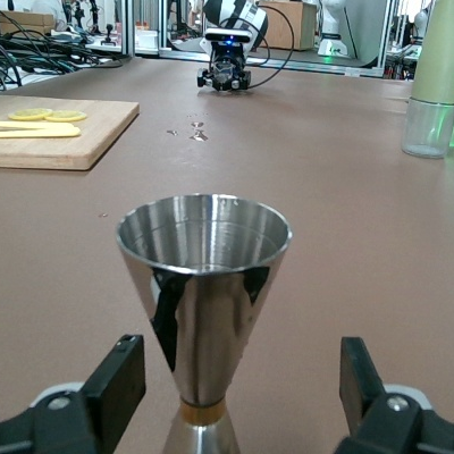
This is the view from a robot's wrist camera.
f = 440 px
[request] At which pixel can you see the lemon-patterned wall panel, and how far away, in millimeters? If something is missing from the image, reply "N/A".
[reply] N/A
